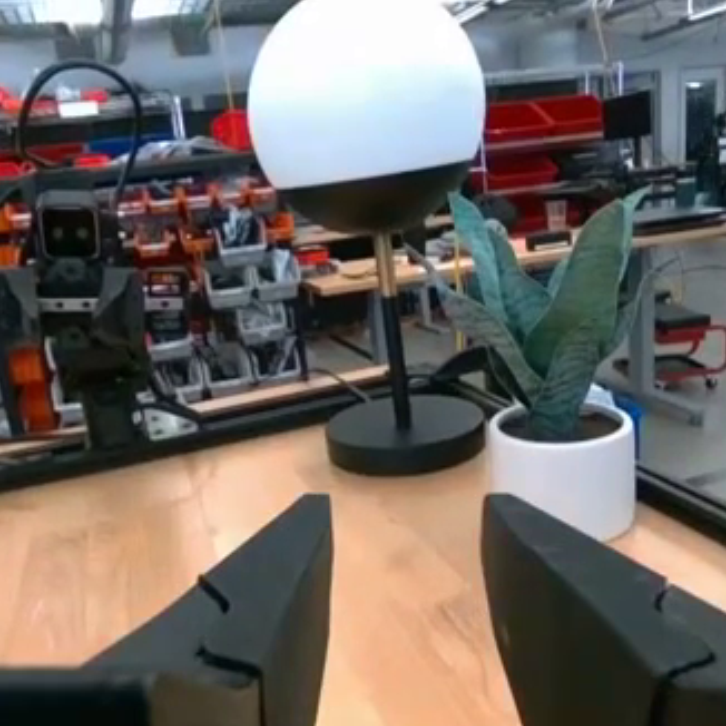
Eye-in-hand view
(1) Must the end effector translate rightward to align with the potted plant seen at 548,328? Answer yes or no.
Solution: yes
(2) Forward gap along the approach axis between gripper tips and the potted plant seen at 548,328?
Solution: 33.8 cm
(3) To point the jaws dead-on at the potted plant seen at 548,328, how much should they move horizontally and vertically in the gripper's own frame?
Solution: right: 12.2 cm, down: 6.0 cm
